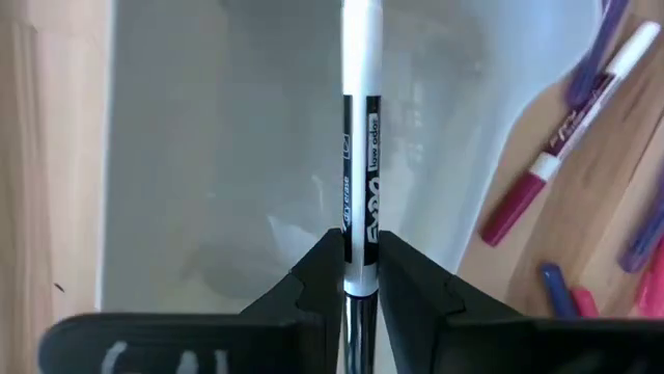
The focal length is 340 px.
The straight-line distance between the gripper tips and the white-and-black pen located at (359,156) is 4 cm.
